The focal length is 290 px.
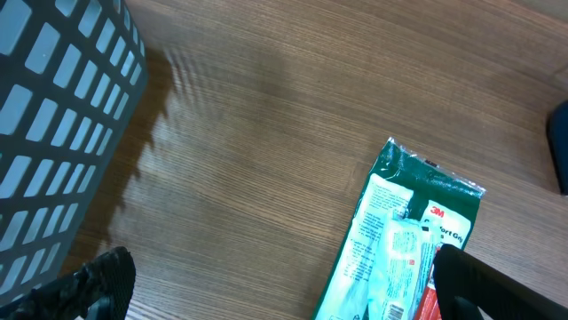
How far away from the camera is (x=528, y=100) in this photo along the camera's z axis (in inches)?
14.56

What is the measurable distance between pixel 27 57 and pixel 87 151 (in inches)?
4.12

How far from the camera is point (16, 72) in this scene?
5.71 inches

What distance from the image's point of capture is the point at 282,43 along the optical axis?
34.8 centimetres

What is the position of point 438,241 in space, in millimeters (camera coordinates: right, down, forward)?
(170, 89, 315)

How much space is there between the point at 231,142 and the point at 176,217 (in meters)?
0.101

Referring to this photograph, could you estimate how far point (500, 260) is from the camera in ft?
1.111

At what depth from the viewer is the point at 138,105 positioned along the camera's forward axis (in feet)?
1.058

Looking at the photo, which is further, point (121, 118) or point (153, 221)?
point (153, 221)

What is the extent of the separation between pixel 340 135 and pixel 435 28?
0.194 meters

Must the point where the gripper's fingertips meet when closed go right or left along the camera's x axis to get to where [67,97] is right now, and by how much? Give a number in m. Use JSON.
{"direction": "left", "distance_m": 0.142}

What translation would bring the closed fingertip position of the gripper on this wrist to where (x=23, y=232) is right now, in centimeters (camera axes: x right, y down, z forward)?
(-17.7, 1.5, 9.9)

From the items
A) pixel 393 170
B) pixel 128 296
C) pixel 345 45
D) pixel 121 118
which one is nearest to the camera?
pixel 128 296

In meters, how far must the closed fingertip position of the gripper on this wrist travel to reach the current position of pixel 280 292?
0.241

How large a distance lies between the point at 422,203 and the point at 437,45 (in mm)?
205

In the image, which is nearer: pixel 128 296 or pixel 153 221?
pixel 128 296

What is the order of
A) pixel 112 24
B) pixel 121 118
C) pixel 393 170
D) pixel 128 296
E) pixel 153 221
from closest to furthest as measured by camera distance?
pixel 128 296, pixel 112 24, pixel 121 118, pixel 153 221, pixel 393 170

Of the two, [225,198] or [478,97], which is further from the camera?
[478,97]

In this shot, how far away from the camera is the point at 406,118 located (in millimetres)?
351

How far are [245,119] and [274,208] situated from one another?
0.106 m

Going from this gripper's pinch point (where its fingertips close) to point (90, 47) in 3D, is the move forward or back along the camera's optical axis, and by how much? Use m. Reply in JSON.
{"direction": "forward", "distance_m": 0.101}

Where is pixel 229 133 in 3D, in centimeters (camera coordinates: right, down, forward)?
(-6.3, -3.0, 32.8)

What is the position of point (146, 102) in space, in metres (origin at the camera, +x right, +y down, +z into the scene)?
(-0.156, -0.065, 0.324)

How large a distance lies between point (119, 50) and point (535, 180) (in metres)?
0.479

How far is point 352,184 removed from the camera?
33.4cm

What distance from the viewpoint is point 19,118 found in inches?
6.13

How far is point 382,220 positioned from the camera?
0.313m
